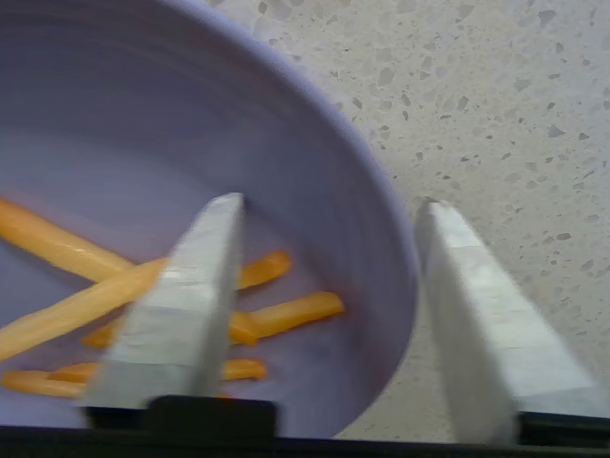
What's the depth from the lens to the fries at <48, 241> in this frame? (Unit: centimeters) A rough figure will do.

12 cm, roughly.

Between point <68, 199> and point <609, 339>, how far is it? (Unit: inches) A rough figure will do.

About 9 in apart.

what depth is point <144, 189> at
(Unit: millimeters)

Depth: 122 mm.

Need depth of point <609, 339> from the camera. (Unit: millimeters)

It's 182 mm away.

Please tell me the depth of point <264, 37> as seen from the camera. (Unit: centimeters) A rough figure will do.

Roughly 10 cm.

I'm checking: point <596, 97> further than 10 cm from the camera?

Yes

